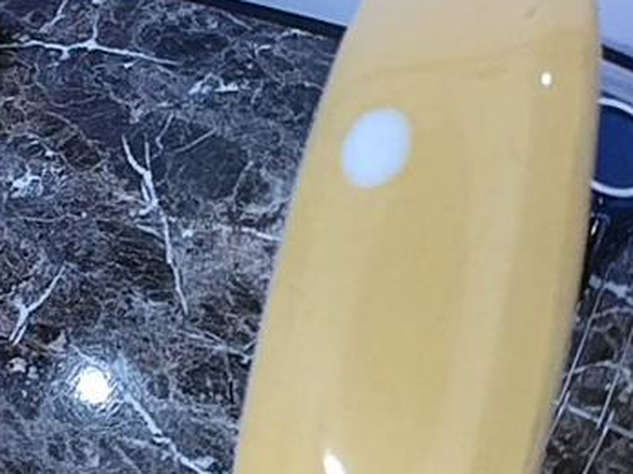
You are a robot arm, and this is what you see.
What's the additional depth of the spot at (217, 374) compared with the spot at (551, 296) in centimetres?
35.6 cm
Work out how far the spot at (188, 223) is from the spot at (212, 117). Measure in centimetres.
10.0 cm
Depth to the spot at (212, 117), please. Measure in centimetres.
50.6 cm
